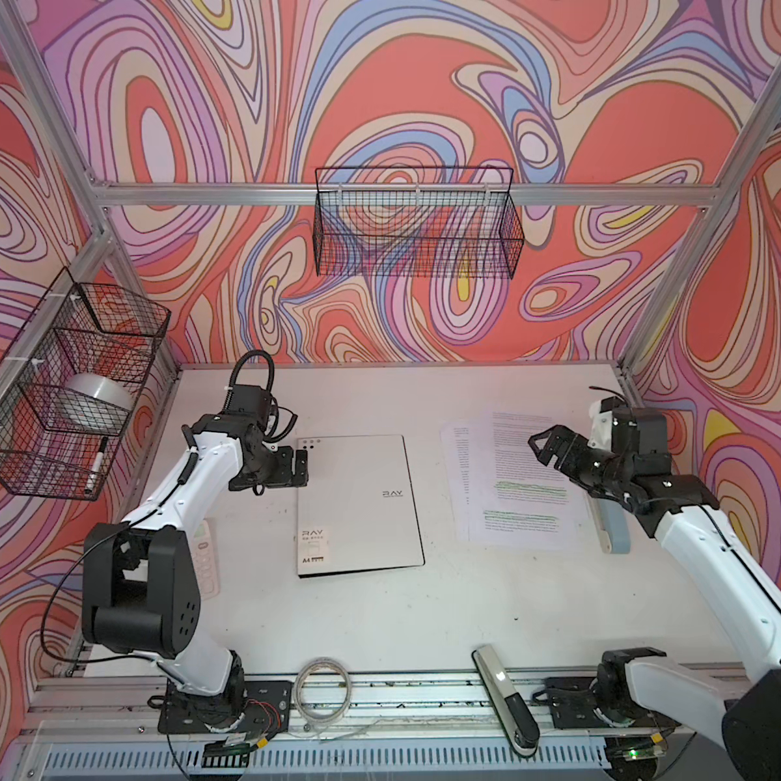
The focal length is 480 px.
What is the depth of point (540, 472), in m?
1.029
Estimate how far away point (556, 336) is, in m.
1.233
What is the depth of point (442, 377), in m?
1.267
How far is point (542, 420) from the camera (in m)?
1.124
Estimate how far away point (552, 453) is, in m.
0.739
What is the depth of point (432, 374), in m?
1.269
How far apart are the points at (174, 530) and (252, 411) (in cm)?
27.2
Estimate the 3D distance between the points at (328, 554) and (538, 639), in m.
0.400
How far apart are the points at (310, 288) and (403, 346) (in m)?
0.287
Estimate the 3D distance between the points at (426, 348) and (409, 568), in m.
0.590
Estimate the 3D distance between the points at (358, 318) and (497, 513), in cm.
56.5
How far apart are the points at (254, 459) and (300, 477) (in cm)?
11.6
